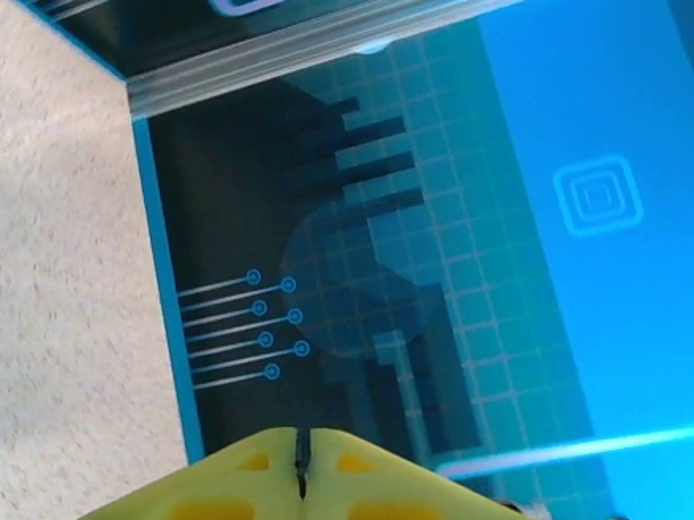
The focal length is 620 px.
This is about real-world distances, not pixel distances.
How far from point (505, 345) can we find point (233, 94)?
0.432 metres

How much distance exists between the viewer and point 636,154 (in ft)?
2.163

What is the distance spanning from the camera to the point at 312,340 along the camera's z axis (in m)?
0.700

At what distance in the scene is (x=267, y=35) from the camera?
2.311 ft

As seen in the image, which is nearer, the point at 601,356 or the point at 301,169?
the point at 601,356

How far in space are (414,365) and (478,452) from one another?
0.355ft

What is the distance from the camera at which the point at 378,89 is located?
0.715 meters

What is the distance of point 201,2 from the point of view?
616mm

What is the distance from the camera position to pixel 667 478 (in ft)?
2.049

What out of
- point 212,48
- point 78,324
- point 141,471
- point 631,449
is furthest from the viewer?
point 212,48

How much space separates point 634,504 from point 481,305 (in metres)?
0.238

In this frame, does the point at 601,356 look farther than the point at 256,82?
No

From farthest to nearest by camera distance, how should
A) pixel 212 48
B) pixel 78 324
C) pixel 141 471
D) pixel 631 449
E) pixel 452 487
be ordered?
pixel 212 48 → pixel 631 449 → pixel 141 471 → pixel 78 324 → pixel 452 487

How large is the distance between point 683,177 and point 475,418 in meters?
0.325

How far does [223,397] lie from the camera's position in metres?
0.711

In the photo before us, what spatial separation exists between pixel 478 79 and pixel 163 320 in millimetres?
438

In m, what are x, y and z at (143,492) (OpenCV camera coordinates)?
(-0.024, 0.027, 0.070)

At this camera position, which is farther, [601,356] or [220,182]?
[220,182]

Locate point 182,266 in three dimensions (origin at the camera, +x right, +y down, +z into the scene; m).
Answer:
(-0.200, 0.008, 0.735)

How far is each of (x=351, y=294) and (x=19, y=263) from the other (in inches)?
14.20

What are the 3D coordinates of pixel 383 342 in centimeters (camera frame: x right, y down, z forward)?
(3.9, 9.0, 68.6)

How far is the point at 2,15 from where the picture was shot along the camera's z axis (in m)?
0.483

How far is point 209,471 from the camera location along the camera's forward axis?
0.247 feet
